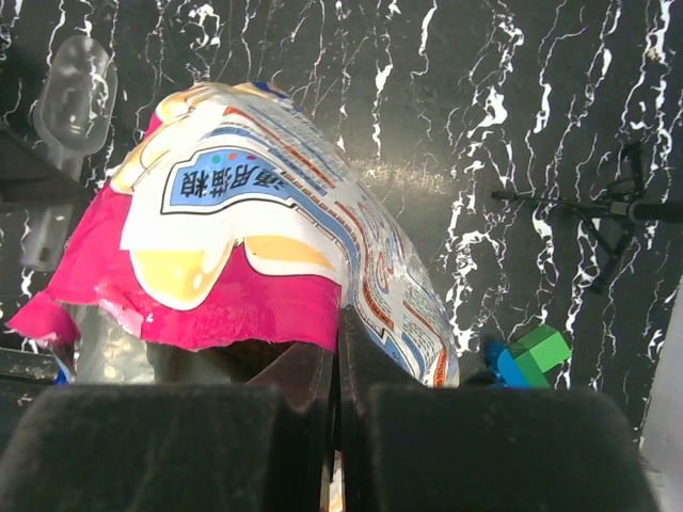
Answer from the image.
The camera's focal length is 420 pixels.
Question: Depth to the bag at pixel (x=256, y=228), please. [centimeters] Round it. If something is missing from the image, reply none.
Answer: 14 cm

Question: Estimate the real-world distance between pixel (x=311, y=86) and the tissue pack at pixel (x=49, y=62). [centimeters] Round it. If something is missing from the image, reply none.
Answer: none

